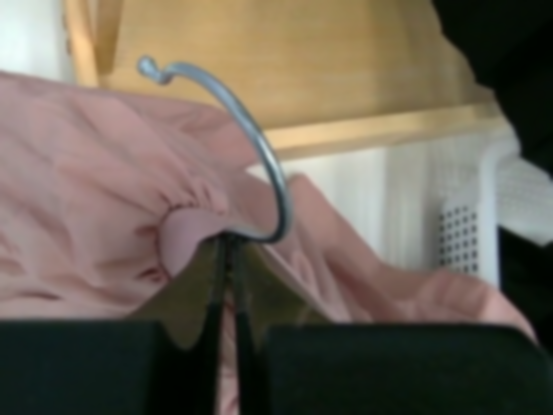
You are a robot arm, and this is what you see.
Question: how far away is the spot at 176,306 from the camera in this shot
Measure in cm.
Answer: ~8.5 cm

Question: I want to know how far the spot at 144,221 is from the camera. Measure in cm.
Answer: ~21.4 cm

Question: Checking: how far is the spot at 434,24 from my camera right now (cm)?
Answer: ~52.1 cm

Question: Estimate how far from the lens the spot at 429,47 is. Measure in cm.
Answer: ~51.2 cm

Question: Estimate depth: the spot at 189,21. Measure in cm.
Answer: ~41.0 cm

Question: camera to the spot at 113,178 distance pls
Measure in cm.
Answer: ~21.0 cm

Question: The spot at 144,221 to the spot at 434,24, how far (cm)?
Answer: ~44.0 cm

